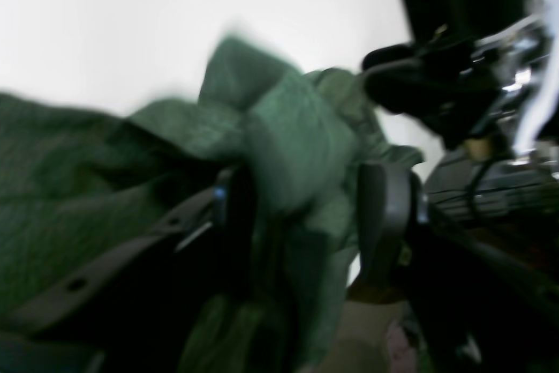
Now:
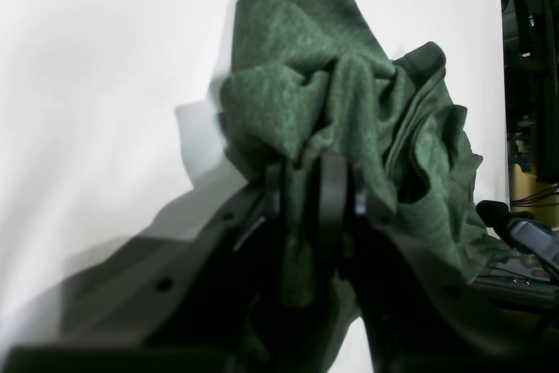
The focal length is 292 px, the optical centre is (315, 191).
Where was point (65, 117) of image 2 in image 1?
out of view
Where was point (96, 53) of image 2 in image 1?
out of view
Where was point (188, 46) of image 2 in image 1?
out of view
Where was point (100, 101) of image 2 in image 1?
out of view
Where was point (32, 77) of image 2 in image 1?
out of view
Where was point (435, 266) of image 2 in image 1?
on the gripper
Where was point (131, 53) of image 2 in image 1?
out of view
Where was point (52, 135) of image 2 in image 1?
out of view
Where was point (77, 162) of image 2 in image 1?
out of view
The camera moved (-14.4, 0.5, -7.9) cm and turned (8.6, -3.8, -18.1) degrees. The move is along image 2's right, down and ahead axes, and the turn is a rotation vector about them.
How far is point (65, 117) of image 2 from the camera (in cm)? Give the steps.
Same point in image 1: out of view, so can't triangulate
Depth by eye ≈ 8.9 cm
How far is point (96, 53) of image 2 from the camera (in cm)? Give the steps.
Same point in image 1: out of view, so can't triangulate
Depth by eye ≈ 9.6 cm
